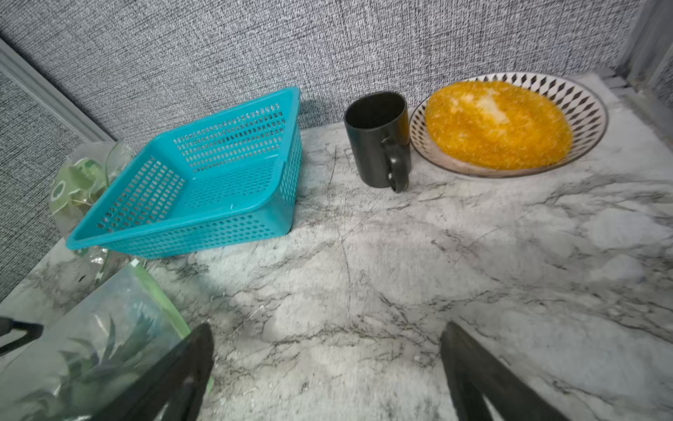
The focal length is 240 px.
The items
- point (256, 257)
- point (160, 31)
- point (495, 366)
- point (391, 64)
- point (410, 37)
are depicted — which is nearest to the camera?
point (495, 366)

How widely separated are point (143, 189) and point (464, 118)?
20.63 inches

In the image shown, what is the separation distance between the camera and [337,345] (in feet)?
0.798

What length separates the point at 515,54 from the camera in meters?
0.393

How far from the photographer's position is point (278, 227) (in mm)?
332

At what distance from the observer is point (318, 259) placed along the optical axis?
313 mm

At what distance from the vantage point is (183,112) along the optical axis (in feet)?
2.050

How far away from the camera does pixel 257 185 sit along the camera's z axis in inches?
18.19

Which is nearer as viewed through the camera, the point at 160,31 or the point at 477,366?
the point at 477,366

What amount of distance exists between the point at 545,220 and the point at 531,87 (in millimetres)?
203

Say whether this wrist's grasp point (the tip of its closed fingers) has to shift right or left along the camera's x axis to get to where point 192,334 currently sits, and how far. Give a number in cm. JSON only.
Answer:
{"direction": "left", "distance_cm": 4.9}

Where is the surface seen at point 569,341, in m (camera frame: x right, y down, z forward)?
(0.193, 0.102, 0.188)

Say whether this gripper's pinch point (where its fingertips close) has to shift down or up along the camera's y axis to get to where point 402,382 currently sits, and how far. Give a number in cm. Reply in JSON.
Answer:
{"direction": "down", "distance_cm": 9.5}

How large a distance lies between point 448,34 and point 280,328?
49.0 centimetres

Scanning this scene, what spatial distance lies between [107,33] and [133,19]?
90 mm

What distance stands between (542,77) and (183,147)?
25.05 inches

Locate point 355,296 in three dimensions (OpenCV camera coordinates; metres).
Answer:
(0.031, 0.097, 0.267)

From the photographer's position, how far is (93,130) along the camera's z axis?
714 millimetres

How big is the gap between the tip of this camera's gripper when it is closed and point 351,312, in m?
0.175

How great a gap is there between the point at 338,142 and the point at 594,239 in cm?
36.2

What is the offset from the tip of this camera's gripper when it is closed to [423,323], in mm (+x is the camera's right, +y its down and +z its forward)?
(93, 57, 134)

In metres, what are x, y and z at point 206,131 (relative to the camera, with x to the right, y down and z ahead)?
(-0.252, -0.142, 0.490)

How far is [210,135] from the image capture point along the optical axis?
1.624ft

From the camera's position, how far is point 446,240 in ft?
0.891

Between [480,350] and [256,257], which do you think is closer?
[480,350]

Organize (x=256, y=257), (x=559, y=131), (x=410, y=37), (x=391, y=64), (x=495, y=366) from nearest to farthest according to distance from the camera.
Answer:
(x=495, y=366), (x=559, y=131), (x=256, y=257), (x=410, y=37), (x=391, y=64)

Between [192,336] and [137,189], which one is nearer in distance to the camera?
[192,336]
